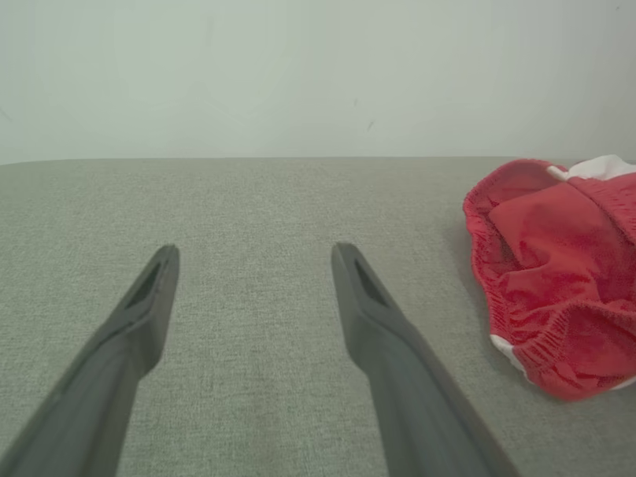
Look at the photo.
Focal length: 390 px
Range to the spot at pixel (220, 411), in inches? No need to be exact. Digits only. 7
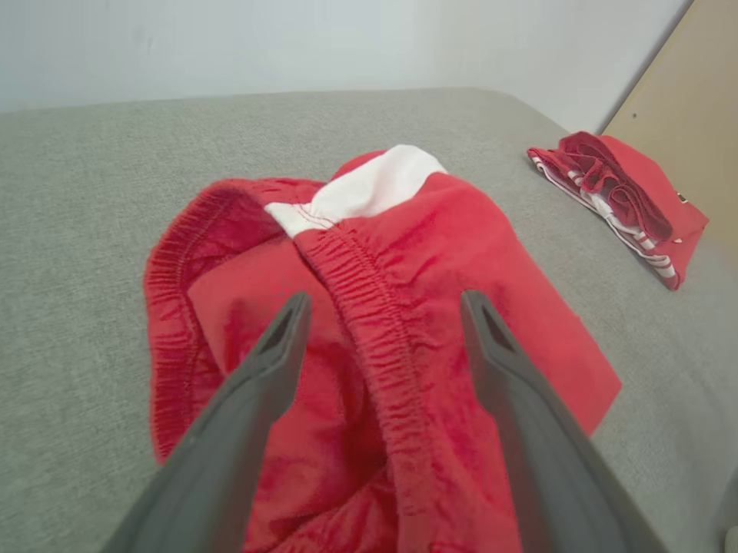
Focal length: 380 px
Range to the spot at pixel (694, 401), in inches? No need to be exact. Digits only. 10
